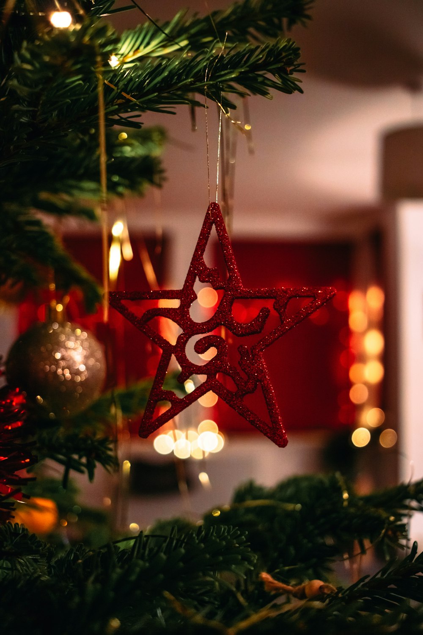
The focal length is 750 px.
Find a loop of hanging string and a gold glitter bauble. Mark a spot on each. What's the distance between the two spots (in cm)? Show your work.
Loop of hanging string: at (207, 123), depth ≈ 39.1 cm
Gold glitter bauble: at (58, 366), depth ≈ 39.3 cm
Difference across the image ≈ 14.9 cm
Depth difference = 39.3 − 39.1 = 0.2 cm
Straight-line distance = √(difference across the image² + depth difference²) = √(14.9² + 0.2²) = 14.9 cm
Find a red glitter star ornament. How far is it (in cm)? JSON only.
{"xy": [209, 330], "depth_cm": 38.1}
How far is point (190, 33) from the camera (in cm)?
39.5
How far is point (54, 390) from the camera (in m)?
0.394
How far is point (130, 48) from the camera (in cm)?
38.4
